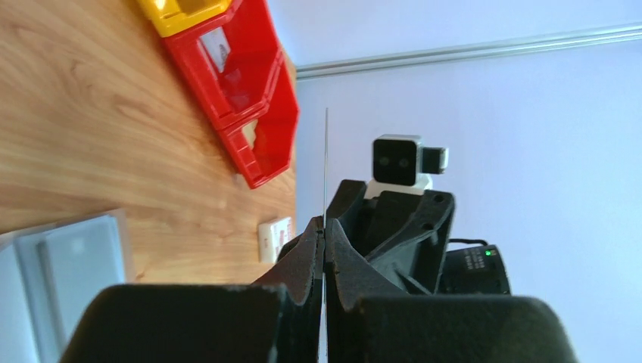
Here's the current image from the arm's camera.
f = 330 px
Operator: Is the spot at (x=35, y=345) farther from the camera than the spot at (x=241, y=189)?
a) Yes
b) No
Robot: b
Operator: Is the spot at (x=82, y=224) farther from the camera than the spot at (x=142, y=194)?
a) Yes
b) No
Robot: b
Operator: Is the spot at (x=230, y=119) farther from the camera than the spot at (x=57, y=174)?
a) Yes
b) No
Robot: a
